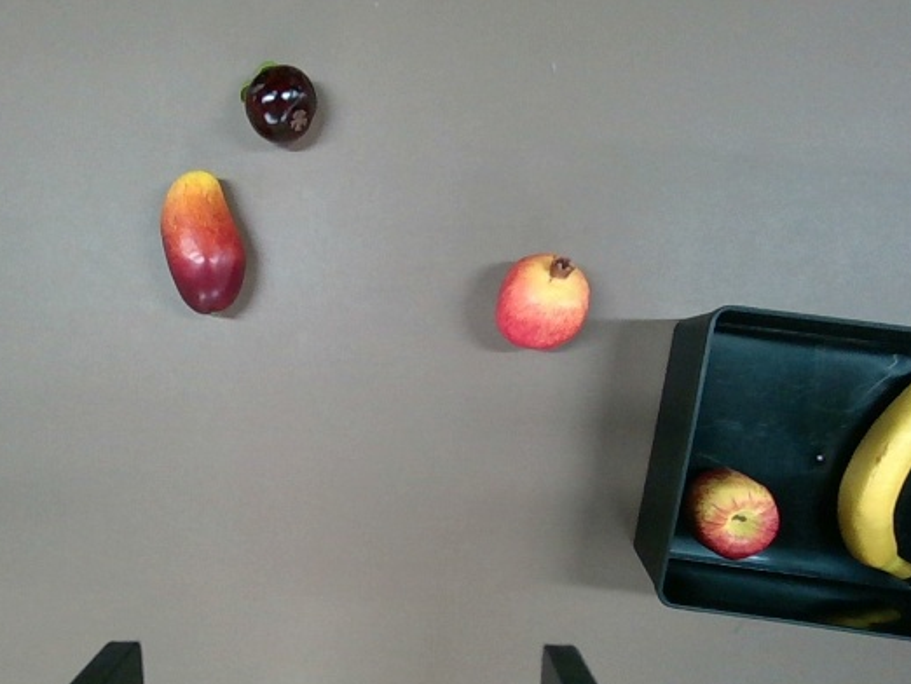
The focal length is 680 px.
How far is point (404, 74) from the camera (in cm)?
58.7
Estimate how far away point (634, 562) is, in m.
0.643
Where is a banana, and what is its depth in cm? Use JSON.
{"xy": [889, 496], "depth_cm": 56.7}
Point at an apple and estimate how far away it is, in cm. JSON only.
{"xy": [733, 512], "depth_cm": 56.1}
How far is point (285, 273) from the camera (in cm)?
62.2
